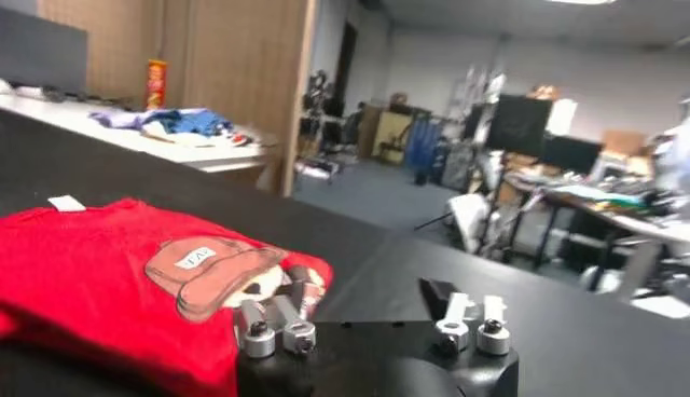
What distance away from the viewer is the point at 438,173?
6547 millimetres

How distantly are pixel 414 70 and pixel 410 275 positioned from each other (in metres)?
7.943

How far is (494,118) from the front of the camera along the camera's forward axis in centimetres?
208.0

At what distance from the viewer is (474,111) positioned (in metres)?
2.868

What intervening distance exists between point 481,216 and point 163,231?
327.2 cm

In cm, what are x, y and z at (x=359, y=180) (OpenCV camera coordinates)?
(18.2, -34.7, 521.4)

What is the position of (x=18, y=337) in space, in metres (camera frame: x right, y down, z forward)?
(-0.206, 0.083, 0.221)

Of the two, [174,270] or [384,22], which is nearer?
[174,270]

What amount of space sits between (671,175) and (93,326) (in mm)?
2836

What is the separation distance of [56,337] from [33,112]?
105.0cm

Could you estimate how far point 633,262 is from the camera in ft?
4.428

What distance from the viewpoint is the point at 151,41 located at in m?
1.812

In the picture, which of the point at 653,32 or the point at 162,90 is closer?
the point at 162,90

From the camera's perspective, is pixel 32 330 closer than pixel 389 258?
Yes

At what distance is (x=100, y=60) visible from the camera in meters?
1.693

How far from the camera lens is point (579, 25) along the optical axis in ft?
19.088

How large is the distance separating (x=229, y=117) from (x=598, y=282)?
212.7cm

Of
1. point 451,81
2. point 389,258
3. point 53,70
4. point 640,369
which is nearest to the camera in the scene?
point 640,369

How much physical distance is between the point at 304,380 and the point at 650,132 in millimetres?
7849

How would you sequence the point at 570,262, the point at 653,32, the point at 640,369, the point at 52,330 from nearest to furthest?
the point at 52,330, the point at 640,369, the point at 570,262, the point at 653,32

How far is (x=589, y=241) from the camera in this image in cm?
335.4

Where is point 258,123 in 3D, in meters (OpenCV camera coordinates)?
(-0.389, -0.354, 1.552)

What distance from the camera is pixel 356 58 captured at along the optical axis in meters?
7.583
